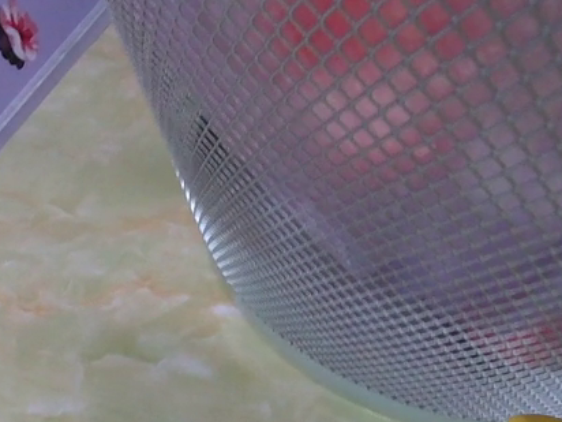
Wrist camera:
- pixel 199,258 vs pixel 79,418 farther: pixel 199,258
- pixel 101,368 vs pixel 124,172 farther: pixel 124,172
- pixel 96,86 vs pixel 208,357 farther: pixel 96,86
- measured depth of pixel 19,404: 6.9 inches
- pixel 19,404 → pixel 199,258 length: 3.3 inches
